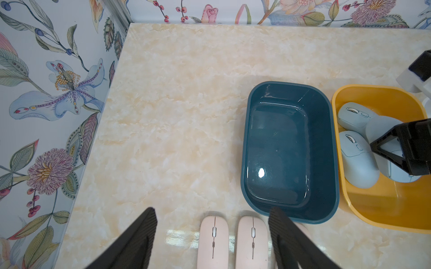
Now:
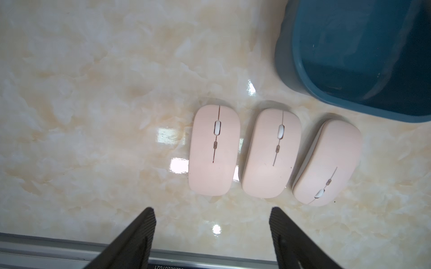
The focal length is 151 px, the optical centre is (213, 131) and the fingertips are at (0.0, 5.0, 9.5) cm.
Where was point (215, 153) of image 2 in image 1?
[213, 251]
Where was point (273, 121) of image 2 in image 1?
[247, 225]
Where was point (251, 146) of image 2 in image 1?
[236, 244]
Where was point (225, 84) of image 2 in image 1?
[218, 202]
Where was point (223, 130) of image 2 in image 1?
[217, 233]
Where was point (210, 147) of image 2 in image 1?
[210, 246]
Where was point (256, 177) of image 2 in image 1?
out of view
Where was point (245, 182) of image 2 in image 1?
out of view
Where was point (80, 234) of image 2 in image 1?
out of view
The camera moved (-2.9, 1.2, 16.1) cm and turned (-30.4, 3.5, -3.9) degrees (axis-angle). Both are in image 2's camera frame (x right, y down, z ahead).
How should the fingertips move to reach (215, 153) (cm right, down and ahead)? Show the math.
In image 1: (213, 251)
Lens distortion: small, but non-square pixels can throw off triangulation
Estimated depth ≈ 16.9 cm
Right of the camera = (x − centre x) × depth / focal length = (215 − 213) × 16.9 / 151 = 0.2 cm
Down from the camera = (y − centre y) × depth / focal length = (153 − 131) × 16.9 / 151 = 2.5 cm
Offset = (right, down, depth) − fingertips = (0.2, 2.5, 16.9) − (0.0, 5.0, 9.5) = (0.2, -2.5, 7.4) cm
Between the fingers? no
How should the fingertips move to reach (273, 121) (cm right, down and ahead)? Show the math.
In image 1: (247, 225)
Lens distortion: small
With the camera's turn undone = (247, 225) rotated by (30.4, -3.5, 3.9) degrees = (230, 136)
Shift in x = 230 − 273 = -43 px
Pixels from centre = 230 − 213 = 17 px
Depth = (focal length × move right − pixels from centre × move ahead) / shift = (151 × (-2.9) − 17 × 16.1) / (-43) = (-437.9 − 273.7) / (-43) = -711.6 / (-43) = 16.5 cm
Right of the camera = (x − centre x) × depth / focal length = (273 − 213) × 16.5 / 151 = 6.6 cm
Down from the camera = (y − centre y) × depth / focal length = (121 − 131) × 16.5 / 151 = -1.1 cm
Offset = (right, down, depth) − fingertips = (6.6, -1.1, 16.5) − (0.0, 5.0, 9.5) = (6.6, -6.1, 7.0) cm
Between the fingers? no
